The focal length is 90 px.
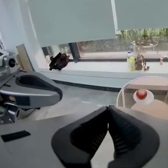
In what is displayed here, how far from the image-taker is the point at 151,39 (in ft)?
3.036

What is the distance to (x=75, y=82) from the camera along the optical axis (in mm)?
1749

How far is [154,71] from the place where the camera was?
0.878m

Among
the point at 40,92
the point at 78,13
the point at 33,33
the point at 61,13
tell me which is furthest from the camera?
the point at 33,33

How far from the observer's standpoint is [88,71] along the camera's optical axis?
138.6cm

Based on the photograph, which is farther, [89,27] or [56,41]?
[56,41]

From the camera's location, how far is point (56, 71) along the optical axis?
1.837 meters

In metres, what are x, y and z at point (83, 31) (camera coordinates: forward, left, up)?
(1.205, 0.040, 0.778)

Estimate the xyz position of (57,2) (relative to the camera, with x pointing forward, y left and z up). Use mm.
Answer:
(1076, 521, 1268)

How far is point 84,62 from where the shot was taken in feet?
5.408

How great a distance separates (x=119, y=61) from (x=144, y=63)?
44.8 cm

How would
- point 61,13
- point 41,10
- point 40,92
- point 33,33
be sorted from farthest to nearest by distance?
point 33,33 → point 41,10 → point 61,13 → point 40,92

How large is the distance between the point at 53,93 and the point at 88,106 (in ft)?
4.121

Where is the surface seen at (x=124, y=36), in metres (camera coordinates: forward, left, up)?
(1.123, -0.604, 0.720)

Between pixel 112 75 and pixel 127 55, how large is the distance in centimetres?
36.2

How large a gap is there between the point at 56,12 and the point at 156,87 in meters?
1.808

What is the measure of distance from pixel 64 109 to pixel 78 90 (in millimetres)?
444

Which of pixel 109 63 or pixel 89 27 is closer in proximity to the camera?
pixel 89 27

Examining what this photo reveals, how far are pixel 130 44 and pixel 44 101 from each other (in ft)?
4.644

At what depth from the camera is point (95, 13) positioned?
0.932 meters

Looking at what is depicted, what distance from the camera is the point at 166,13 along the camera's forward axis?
498mm

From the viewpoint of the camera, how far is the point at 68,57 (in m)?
1.851
